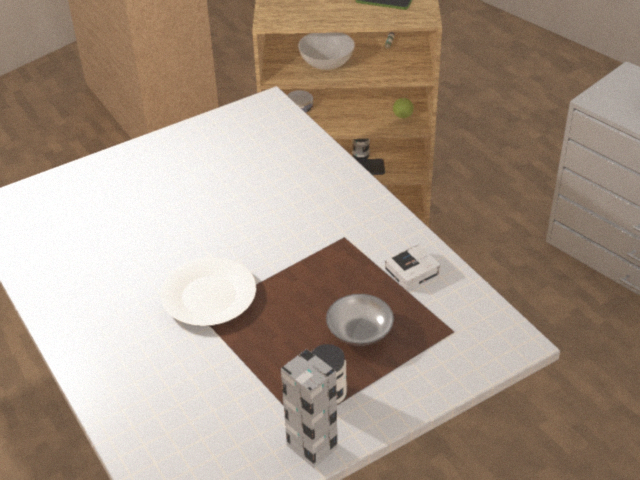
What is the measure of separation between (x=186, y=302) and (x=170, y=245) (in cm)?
18.4

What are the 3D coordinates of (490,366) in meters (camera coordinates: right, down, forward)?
(0.323, 0.239, 1.916)

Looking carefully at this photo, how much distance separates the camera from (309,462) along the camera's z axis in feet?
5.769

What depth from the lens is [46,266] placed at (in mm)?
2145

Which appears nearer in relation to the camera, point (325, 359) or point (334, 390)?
point (334, 390)

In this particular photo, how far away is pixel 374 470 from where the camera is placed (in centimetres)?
281.4

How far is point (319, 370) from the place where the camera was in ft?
5.397

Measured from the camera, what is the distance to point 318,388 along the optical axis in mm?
1629

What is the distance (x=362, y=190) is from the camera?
230.4 cm

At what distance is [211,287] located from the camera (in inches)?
81.88

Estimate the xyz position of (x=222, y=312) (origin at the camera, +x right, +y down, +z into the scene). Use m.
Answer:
(-0.195, 0.145, 2.025)

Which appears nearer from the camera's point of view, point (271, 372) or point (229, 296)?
point (271, 372)

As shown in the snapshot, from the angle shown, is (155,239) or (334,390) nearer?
(334,390)

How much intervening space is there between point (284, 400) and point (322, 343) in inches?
10.98

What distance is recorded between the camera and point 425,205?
3.256 meters

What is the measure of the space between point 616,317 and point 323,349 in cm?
168.0

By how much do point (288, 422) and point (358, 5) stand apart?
4.922ft

